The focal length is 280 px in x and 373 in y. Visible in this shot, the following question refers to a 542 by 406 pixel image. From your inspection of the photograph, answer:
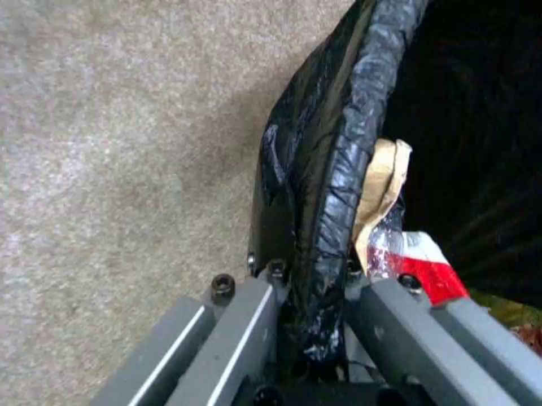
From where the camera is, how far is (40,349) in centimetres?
23.0

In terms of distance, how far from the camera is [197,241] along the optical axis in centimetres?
30.4

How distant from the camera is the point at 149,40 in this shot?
0.284 metres

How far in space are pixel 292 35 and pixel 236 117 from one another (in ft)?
0.433

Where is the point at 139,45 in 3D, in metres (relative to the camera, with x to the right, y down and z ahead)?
(-0.132, -0.120, 0.279)

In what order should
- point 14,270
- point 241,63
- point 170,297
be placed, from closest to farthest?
point 14,270, point 170,297, point 241,63

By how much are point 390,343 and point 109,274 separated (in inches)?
10.25

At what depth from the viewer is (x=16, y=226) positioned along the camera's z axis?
0.737ft

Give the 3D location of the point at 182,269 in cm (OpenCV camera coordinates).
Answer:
(-9.3, 5.4, 29.4)

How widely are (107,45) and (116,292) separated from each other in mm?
178

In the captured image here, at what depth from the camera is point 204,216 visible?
0.309m

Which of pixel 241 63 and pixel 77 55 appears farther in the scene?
pixel 241 63

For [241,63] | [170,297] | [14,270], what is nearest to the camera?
[14,270]

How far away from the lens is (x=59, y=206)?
0.787 ft

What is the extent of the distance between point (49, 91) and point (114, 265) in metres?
0.128

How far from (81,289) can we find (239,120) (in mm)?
209

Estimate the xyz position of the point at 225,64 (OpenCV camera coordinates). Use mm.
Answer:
(-53, -125, 330)

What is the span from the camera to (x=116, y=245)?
262mm

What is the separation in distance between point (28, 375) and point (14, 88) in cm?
17.8

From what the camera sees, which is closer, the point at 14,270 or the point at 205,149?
the point at 14,270

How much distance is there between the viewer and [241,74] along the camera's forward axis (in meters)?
0.342

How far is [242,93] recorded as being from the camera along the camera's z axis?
341mm

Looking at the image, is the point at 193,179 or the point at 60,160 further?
the point at 193,179
